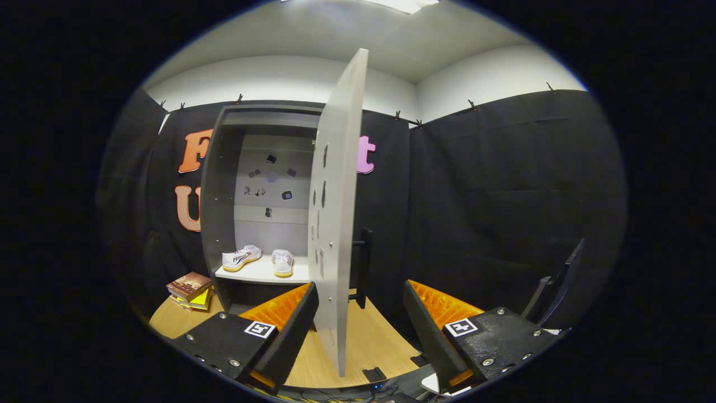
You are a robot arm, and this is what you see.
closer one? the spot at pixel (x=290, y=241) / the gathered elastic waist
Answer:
Not in the image.
How far does the camera sit from the wooden table at (x=369, y=341)?
Answer:
451 millimetres.
At which pixel can you see a grey shoe cabinet, and how far away, in mm?
Answer:
(x=224, y=184), 532 millimetres
